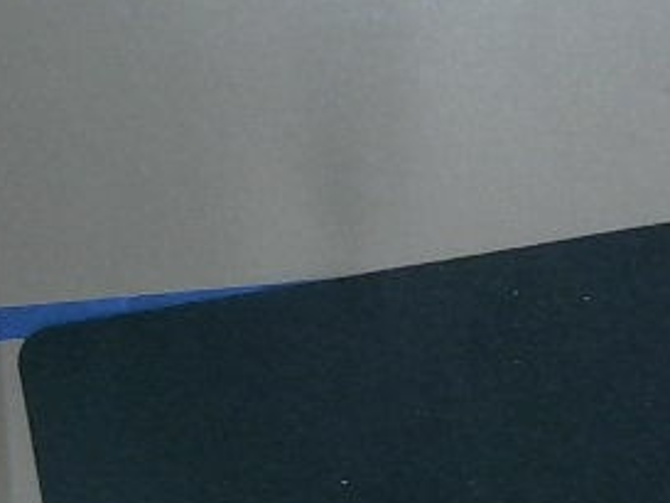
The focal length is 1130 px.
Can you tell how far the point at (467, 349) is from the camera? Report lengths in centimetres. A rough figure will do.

33cm.

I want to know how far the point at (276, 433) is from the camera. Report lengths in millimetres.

336mm.

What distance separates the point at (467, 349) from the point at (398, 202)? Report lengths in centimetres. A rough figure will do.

5cm.

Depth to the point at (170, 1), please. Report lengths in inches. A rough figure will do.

13in.

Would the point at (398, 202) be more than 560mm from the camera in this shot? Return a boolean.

False

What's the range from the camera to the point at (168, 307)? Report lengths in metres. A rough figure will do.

0.34m.

